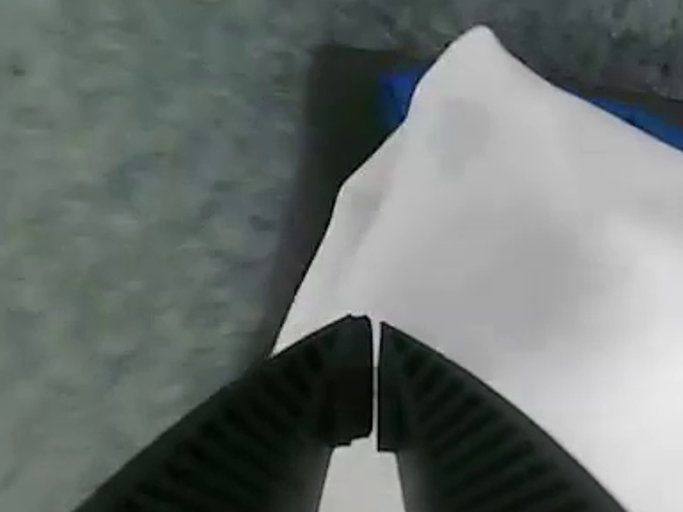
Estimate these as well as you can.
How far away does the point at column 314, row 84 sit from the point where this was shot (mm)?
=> ~198 mm
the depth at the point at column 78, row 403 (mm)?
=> ~208 mm
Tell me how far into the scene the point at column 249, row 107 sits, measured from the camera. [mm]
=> ~202 mm
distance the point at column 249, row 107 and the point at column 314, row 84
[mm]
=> ~18 mm
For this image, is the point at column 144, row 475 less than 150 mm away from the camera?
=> Yes
